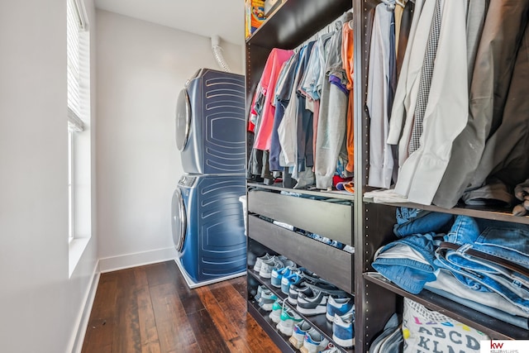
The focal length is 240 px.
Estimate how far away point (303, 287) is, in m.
1.341
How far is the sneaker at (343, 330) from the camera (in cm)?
99.7
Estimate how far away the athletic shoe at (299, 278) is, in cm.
137.5
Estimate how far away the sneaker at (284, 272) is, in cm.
147.5
